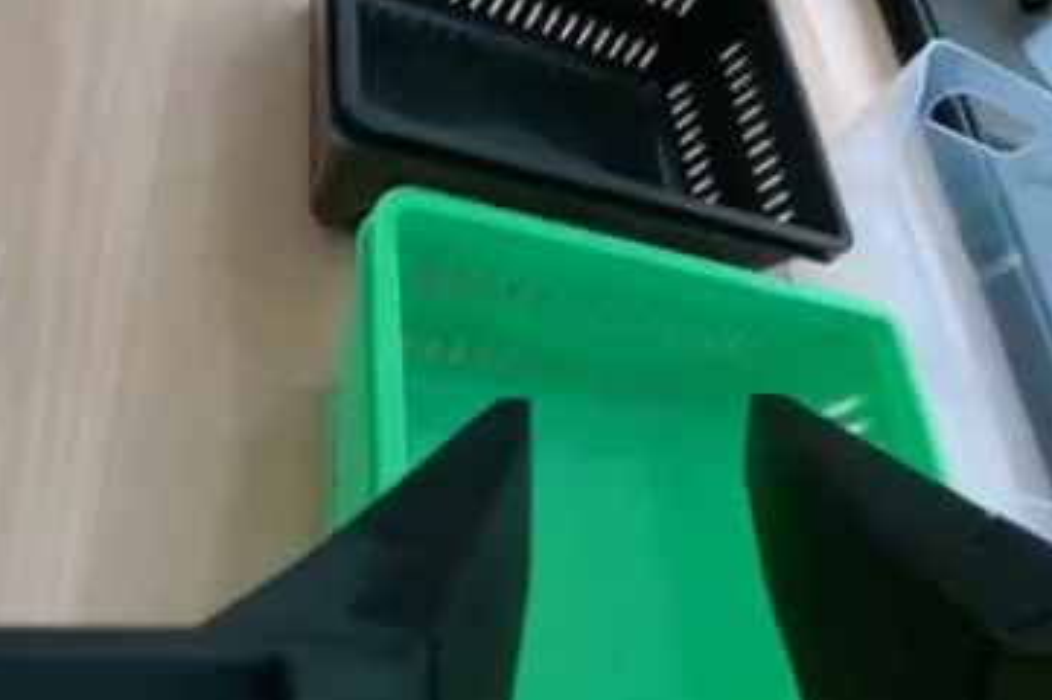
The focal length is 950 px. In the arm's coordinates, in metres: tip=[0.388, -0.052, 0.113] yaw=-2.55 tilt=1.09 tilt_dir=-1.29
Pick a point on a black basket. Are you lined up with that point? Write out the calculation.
Black basket: at (558, 80)
Going straight down, the gripper lands at: (300, 663)
Gap right in the image: about 0.055 m
Gap up in the image: about 0.196 m
Image right, in the arm's axes = (cos(yaw), sin(yaw)) = (cos(-2.55), sin(-2.55)) = (-0.830, -0.558)
Image up, in the arm's axes = (-sin(yaw), cos(yaw)) = (0.558, -0.830)
Move = gap right * image right + gap up * image up = 0.055 * (-0.830, -0.558) + 0.196 * (0.558, -0.830) = (0.064, -0.193) m
Goal = tip + move = (0.388, -0.052) + (0.064, -0.193) = (0.452, -0.245) m
Distance to move = sqrt(0.064^2 + (-0.193)^2) = 0.203 m
Lined up (within 0.02 m)? 0.203 >= 0.02, so no
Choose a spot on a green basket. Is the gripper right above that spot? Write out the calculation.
Green basket: at (514, 307)
Going straight down, the gripper lands at: (300, 663)
Gap right in the image: about 0.026 m
Gap up in the image: about 0.074 m
Image right, in the arm's axes = (cos(yaw), sin(yaw)) = (cos(-2.55), sin(-2.55)) = (-0.830, -0.558)
Image up, in the arm's axes = (-sin(yaw), cos(yaw)) = (0.558, -0.830)
Move = gap right * image right + gap up * image up = 0.026 * (-0.830, -0.558) + 0.074 * (0.558, -0.830) = (0.020, -0.076) m
Goal = tip + move = (0.388, -0.052) + (0.020, -0.076) = (0.408, -0.128) m
Distance to move = sqrt(0.020^2 + (-0.076)^2) = 0.079 m
Lined up (within 0.02 m)? 0.079 >= 0.02, so no
